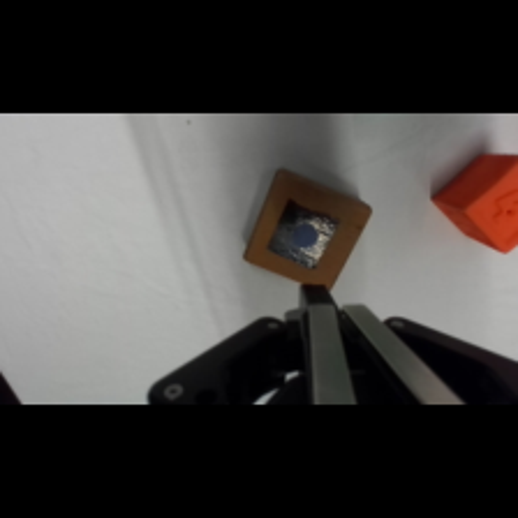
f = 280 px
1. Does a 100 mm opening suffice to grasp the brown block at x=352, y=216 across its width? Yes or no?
Yes
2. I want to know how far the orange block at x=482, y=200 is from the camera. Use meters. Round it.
The depth is 0.22 m.
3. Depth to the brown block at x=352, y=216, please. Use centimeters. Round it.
Around 24 cm.
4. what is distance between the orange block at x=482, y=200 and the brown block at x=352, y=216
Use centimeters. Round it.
Straight line: 10 cm.
